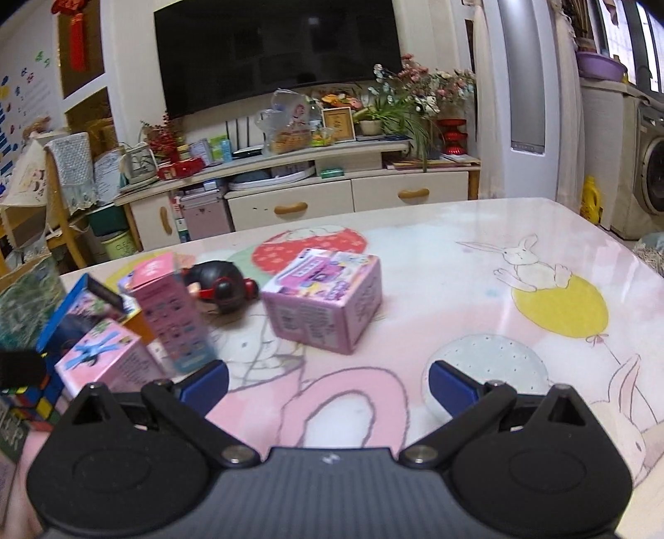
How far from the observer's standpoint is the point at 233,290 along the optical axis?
0.255 metres

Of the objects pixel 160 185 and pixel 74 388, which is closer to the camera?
pixel 74 388

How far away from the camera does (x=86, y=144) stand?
1190 millimetres

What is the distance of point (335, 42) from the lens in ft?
3.665

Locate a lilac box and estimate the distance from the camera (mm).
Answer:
[323,300], 207 mm

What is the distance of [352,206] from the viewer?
1307mm

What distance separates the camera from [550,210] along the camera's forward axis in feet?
1.336

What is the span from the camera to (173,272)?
18.7 cm

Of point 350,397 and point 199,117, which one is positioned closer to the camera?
point 350,397

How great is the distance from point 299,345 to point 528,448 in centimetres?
20.2

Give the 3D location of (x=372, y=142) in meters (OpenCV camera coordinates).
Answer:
(0.174, -0.641, 1.211)

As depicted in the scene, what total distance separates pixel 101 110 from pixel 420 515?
210.9cm

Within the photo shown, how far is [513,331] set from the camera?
21.5cm

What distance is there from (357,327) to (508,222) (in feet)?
1.001

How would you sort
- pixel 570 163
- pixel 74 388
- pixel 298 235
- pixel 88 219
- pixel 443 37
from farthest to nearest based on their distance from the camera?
pixel 88 219, pixel 443 37, pixel 570 163, pixel 298 235, pixel 74 388

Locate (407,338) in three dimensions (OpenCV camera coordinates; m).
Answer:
(0.058, 0.036, 0.229)

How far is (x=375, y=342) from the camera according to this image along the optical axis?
0.758 feet

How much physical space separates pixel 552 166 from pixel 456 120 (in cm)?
54.0
